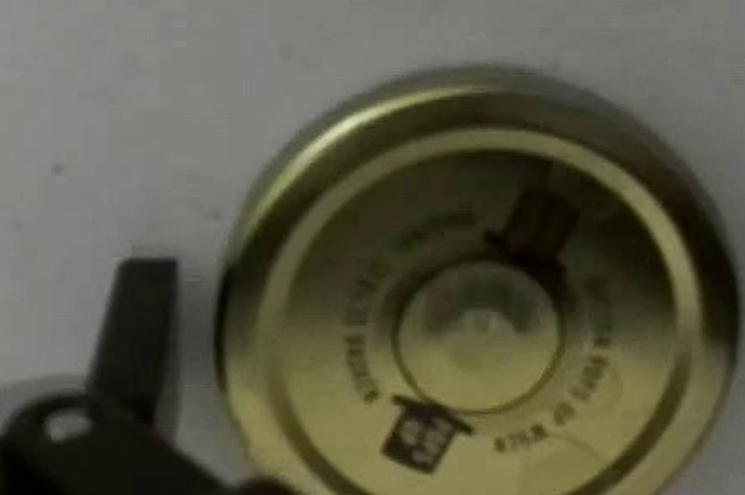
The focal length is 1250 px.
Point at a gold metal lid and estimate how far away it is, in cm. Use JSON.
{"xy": [479, 295], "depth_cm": 15.1}
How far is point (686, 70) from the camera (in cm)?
15.4
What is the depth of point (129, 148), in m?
0.156
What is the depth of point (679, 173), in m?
0.152
